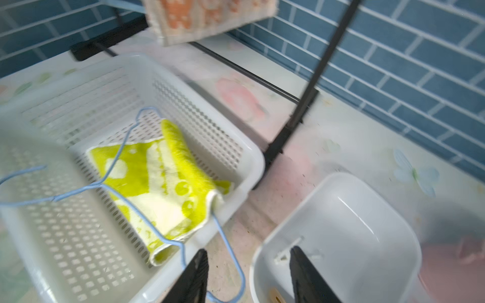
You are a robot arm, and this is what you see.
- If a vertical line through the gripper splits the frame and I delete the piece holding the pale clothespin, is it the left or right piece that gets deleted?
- Right
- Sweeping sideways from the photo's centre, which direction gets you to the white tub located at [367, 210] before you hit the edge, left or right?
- Right
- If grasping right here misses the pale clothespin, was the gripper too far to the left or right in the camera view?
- Left
